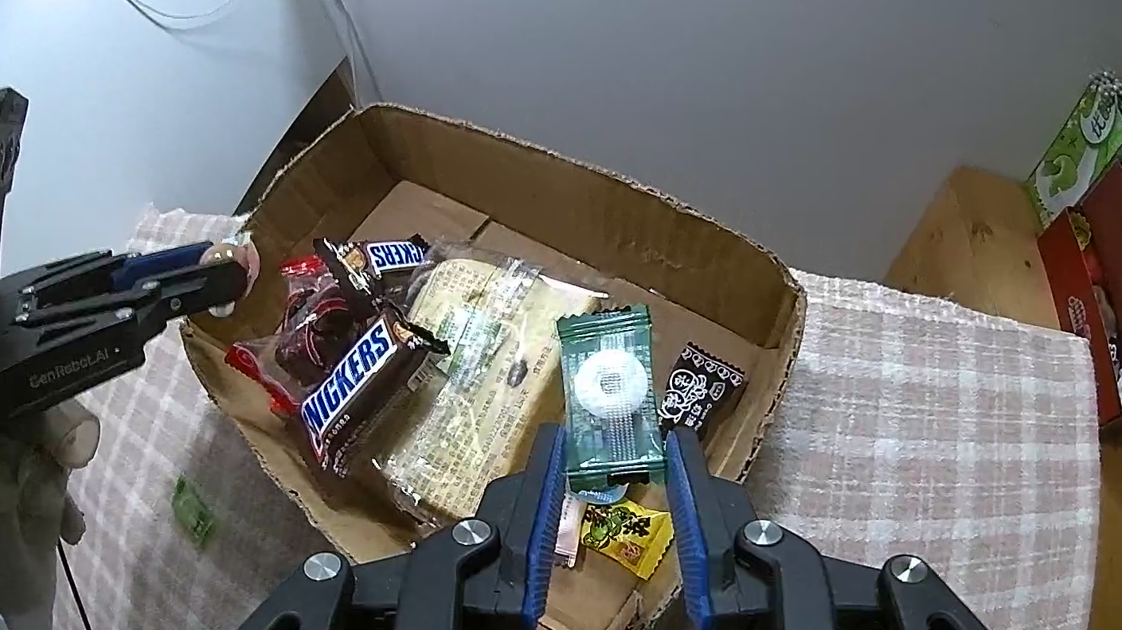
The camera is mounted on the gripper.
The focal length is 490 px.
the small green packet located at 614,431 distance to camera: 11.9 cm
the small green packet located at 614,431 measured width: 2.3 cm
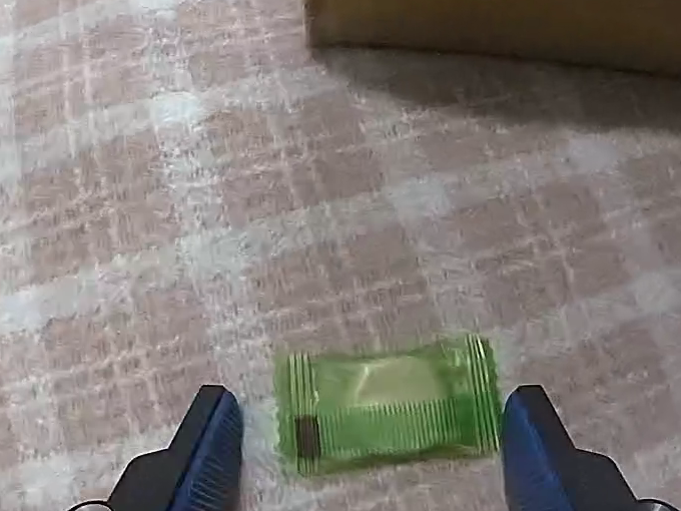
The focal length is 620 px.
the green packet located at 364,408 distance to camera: 12.1 cm
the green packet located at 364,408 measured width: 2.3 cm
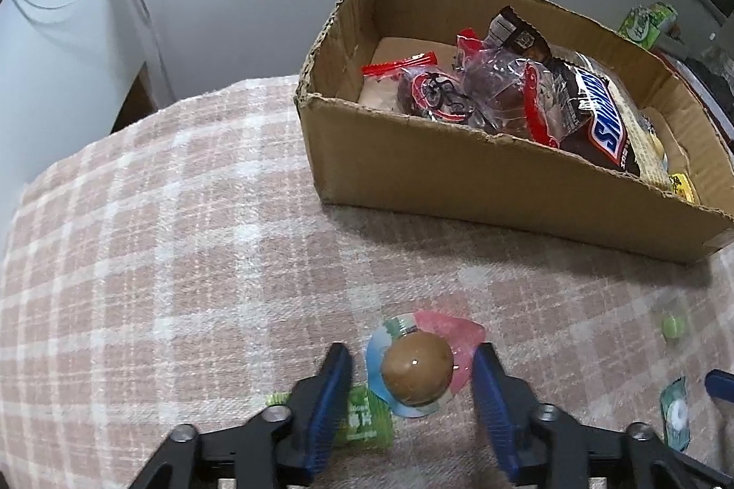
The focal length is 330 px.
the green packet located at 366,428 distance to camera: 11.4 cm
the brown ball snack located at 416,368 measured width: 2.7 cm
